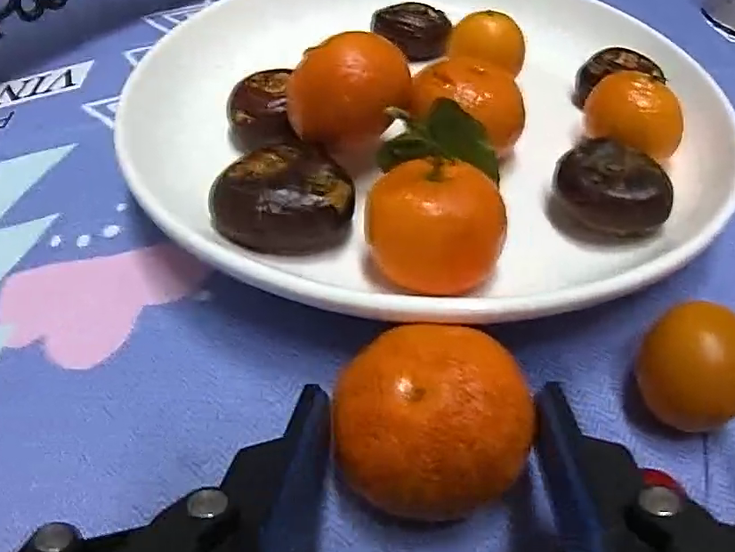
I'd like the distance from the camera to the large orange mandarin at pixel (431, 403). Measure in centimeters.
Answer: 10.5
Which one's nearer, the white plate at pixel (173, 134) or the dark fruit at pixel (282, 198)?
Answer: dark fruit
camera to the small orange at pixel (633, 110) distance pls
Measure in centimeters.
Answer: 19.1
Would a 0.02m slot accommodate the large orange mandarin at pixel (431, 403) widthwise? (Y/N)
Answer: N
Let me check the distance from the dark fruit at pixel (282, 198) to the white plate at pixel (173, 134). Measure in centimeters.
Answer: 7.3
